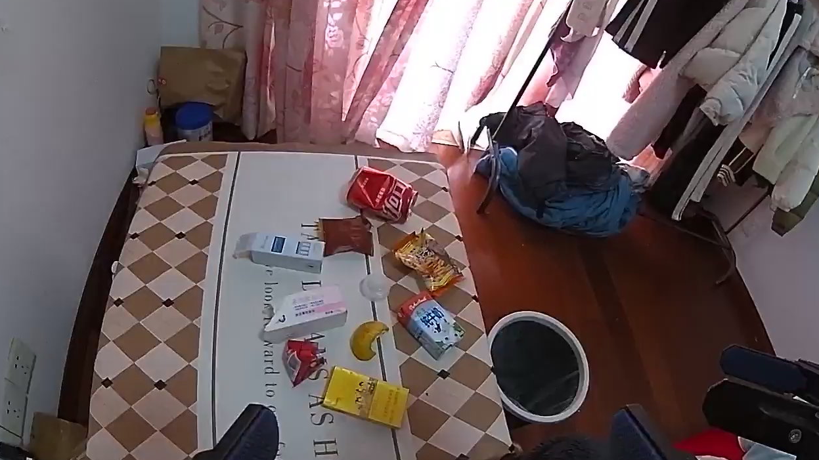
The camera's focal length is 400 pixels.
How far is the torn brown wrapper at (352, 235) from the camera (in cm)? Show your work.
Actual span ≈ 8.1 cm
Opposite edges: (319, 236), (372, 235)
Span in the image = √((372 - 319)² + (236 - 235)²) = 53 px
Depth = focal length × actual span / span in the image = 400 × 8.1 / 53 = 61.1 cm
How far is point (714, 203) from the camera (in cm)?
185.9
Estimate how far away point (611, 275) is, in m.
1.446
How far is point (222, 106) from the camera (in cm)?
108.8
